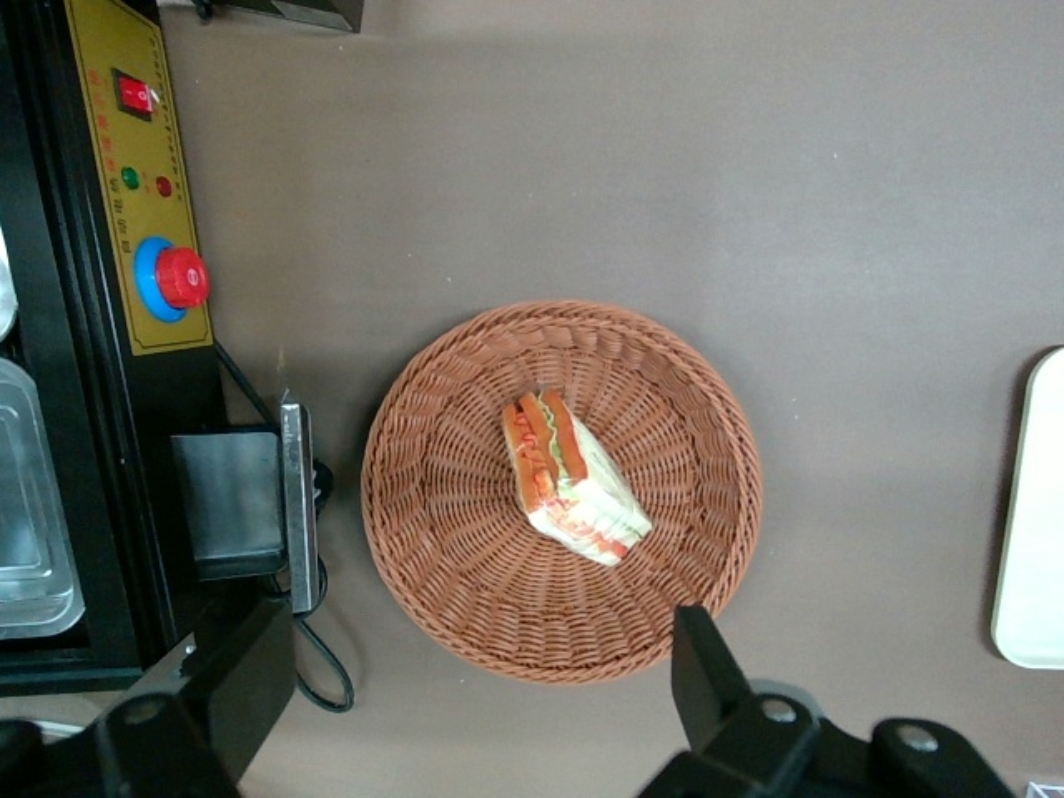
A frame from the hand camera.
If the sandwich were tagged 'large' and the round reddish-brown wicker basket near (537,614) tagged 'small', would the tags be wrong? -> Yes.
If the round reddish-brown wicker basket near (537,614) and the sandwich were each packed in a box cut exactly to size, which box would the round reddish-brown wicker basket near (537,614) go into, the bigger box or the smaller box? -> The bigger box.
